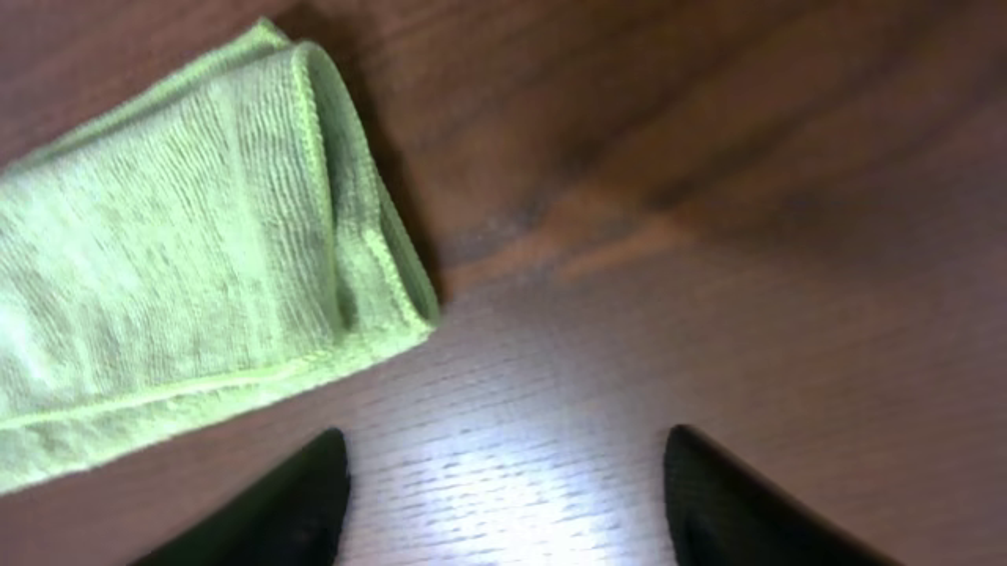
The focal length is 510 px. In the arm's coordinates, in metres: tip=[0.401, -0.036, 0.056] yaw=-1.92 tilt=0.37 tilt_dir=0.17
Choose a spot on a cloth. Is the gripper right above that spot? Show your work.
Cloth: at (214, 282)
Where the gripper would land: (539, 369)
Gap right in the picture ≈ -0.099 m
Gap up in the picture ≈ 0.027 m
Picture right, in the arm's axes = (cos(yaw), sin(yaw)) = (cos(-1.92), sin(-1.92)) = (-0.342, -0.940)
Picture up, in the arm's axes = (-sin(yaw), cos(yaw)) = (0.940, -0.342)
Move = gap right × picture right + gap up × picture up = -0.099 × (-0.342, -0.940) + 0.027 × (0.940, -0.342) = (0.059, 0.084) m
Goal = tip + move = (0.401, -0.036) + (0.059, 0.084) = (0.460, 0.048) m
Length of the move = √(0.059² + 0.084²) = 0.103 m
Lined up (within 0.02 m)? 0.103 ≥ 0.02, so no
